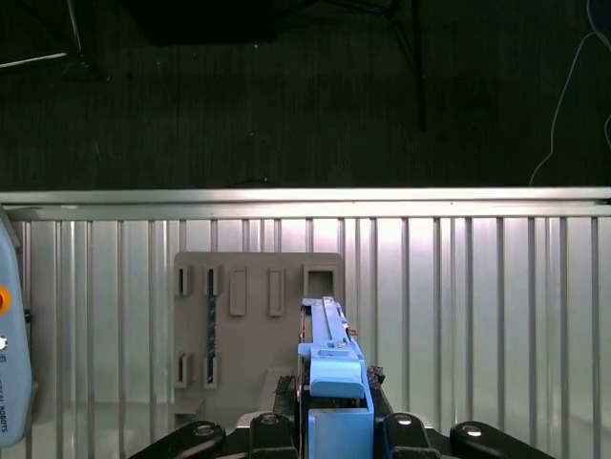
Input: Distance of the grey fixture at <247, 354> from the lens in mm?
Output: 460 mm
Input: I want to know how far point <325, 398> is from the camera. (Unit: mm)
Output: 125 mm
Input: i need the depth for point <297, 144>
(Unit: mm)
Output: 1273 mm
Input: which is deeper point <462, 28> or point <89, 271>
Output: point <462, 28>
